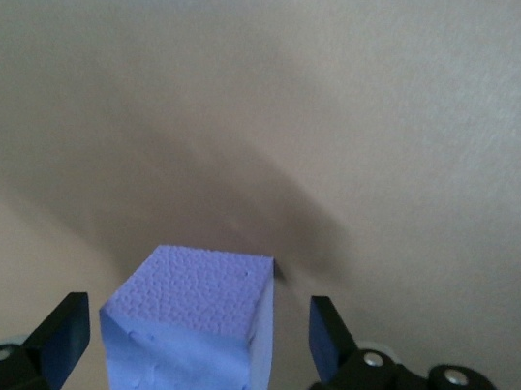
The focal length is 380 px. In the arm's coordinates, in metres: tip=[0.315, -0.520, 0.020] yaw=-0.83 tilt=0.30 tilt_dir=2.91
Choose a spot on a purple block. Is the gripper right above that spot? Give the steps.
Purple block: at (187, 323)
Where the gripper would land: (200, 314)
Offset right in the picture ≈ 0.005 m (measured parallel to the ground, though from here the point appears left of the landing spot)
Offset up in the picture ≈ 0.017 m (measured parallel to the ground, though from here the point appears below the landing spot)
Picture right, in the arm's axes = (cos(yaw), sin(yaw)) = (cos(-0.83), sin(-0.83)) = (0.675, -0.738)
Picture up, in the arm's axes = (-sin(yaw), cos(yaw)) = (0.738, 0.675)
Move = offset right × picture right + offset up × picture up = 0.005 × (0.675, -0.738) + 0.017 × (0.738, 0.675) = (0.016, 0.008) m
Target = tip + move = (0.315, -0.520) + (0.016, 0.008) = (0.331, -0.512) m
Length of the move = √(0.016² + 0.008²) = 0.018 m
Lined up (within 0.02 m)? 0.018 < 0.02, so yes
